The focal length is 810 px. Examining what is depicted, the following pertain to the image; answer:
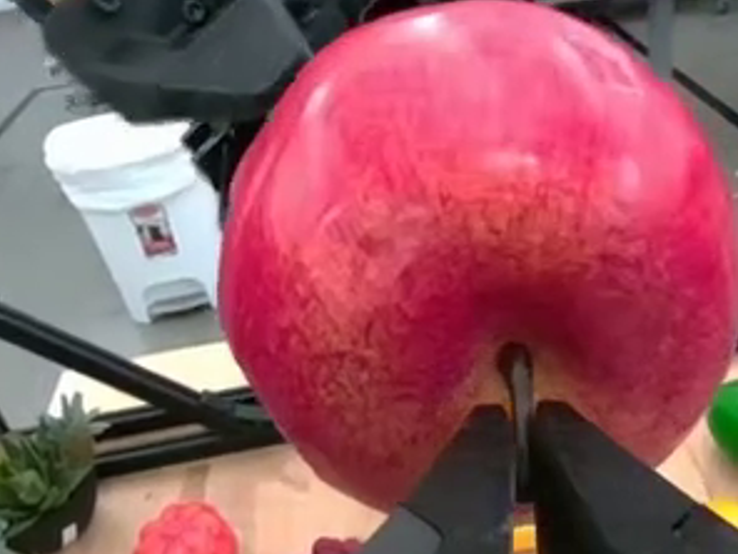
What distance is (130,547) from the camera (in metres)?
0.687

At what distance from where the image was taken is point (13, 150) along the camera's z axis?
4.057 metres

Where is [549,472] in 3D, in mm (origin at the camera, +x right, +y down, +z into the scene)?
(19, 21, 84)

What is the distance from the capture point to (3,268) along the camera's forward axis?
3.010 meters

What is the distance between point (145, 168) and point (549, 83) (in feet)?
7.435

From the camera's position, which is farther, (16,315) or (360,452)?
(16,315)

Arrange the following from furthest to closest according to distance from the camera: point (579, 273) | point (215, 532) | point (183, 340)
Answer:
point (183, 340) > point (215, 532) > point (579, 273)

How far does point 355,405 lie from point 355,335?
11mm

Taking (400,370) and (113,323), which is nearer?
(400,370)

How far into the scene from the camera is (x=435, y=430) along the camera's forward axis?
0.378 ft

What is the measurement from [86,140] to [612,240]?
240.2cm

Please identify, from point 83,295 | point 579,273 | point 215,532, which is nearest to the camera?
point 579,273

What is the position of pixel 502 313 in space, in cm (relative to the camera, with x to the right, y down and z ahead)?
(1.9, 0.5, 11.0)

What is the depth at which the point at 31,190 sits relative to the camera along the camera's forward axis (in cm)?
359.0

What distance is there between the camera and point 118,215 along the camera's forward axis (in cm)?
235.3

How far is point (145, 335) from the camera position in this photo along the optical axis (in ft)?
8.121

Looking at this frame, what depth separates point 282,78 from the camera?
0.144 meters

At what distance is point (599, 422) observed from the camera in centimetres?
11.7

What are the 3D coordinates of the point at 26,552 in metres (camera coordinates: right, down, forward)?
(-0.280, 0.227, 0.678)

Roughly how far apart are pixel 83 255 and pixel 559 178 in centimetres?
306.2

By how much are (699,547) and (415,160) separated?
62 millimetres

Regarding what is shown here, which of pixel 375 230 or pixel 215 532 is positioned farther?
pixel 215 532

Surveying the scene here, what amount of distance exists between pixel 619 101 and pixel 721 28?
14.717ft
